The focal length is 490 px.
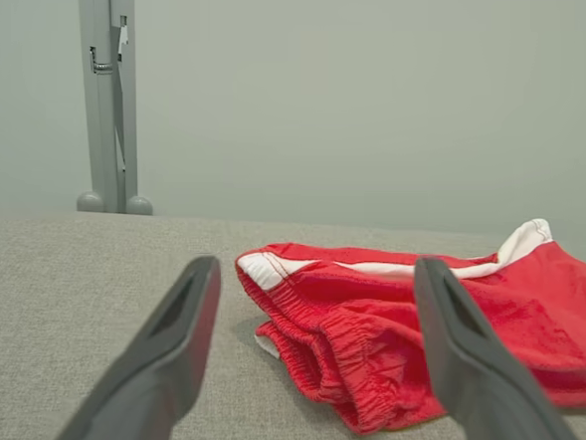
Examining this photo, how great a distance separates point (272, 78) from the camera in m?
0.664

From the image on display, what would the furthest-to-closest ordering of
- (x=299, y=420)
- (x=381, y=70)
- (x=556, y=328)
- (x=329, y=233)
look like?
1. (x=381, y=70)
2. (x=329, y=233)
3. (x=556, y=328)
4. (x=299, y=420)

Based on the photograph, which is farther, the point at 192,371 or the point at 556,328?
the point at 556,328

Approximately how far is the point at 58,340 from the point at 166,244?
132mm

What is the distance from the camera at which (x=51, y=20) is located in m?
0.604

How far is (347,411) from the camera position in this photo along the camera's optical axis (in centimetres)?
23.6

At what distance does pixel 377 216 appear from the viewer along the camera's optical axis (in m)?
0.768

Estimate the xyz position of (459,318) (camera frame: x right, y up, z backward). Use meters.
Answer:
(0.030, -0.017, -0.085)

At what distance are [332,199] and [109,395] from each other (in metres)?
0.689

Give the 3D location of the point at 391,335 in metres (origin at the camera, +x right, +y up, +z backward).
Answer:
(0.048, -0.056, -0.230)

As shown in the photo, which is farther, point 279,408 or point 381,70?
point 381,70

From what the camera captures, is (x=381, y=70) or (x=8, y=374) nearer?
(x=8, y=374)

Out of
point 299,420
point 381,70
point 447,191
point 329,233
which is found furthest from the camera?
point 447,191

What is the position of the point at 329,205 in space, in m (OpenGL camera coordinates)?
(0.058, 0.023, -0.754)

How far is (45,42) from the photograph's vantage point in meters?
0.614

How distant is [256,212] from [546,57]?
0.467 m

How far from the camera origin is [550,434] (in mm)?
62

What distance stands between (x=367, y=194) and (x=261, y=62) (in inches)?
9.86

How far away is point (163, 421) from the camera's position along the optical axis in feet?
0.236

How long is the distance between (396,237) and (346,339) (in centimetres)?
25.1

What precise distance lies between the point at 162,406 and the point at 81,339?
22.4cm

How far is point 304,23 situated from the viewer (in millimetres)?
637

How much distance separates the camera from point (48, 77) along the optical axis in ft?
2.074
